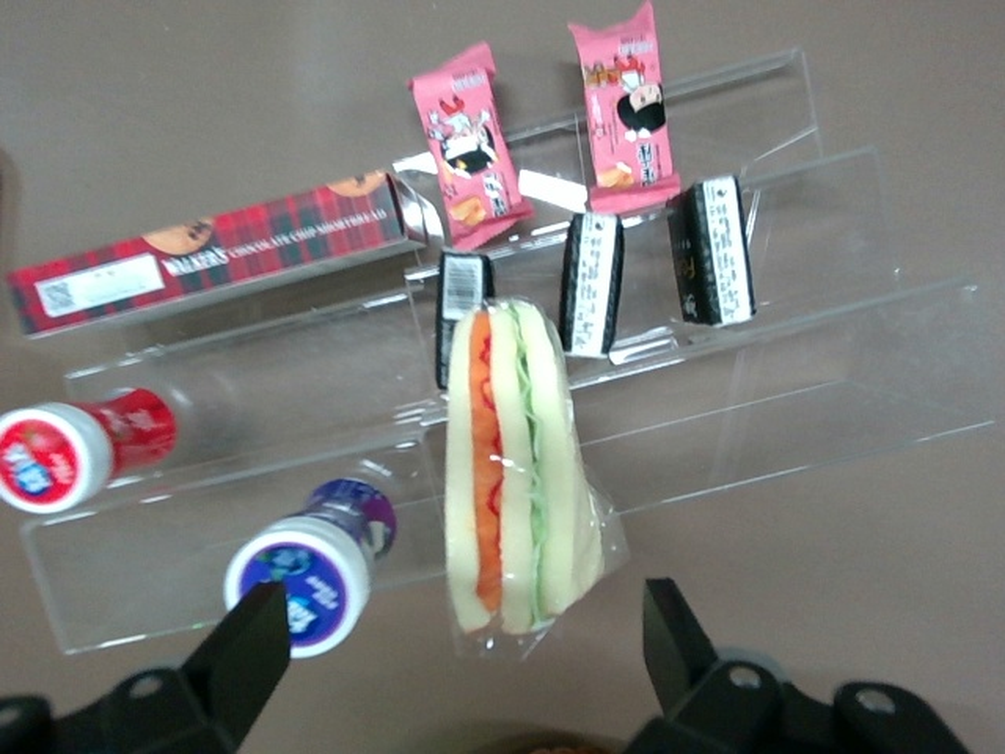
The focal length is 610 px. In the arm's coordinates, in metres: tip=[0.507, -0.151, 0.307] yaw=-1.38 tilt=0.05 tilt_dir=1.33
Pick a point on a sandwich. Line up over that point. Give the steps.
Sandwich: at (522, 522)
Spot straight below the gripper: (497, 487)
Offset right in the picture ≈ 0.010 m
Offset up in the picture ≈ -0.011 m
Picture right, in the arm's axes = (cos(yaw), sin(yaw)) = (cos(-1.38), sin(-1.38)) = (0.190, -0.982)
Picture up, in the arm's axes = (-sin(yaw), cos(yaw)) = (0.982, 0.190)
Move = offset right × picture right + offset up × picture up = 0.010 × (0.190, -0.982) + (-0.011) × (0.982, 0.190) = (-0.009, -0.012) m
New position = tip + move = (0.507, -0.151) + (-0.009, -0.012) = (0.498, -0.163) m
Distance to move = √((-0.009)² + (-0.012)²) = 0.015 m
Lined up before the move (within 0.02 m)? 0.015 < 0.02, so yes
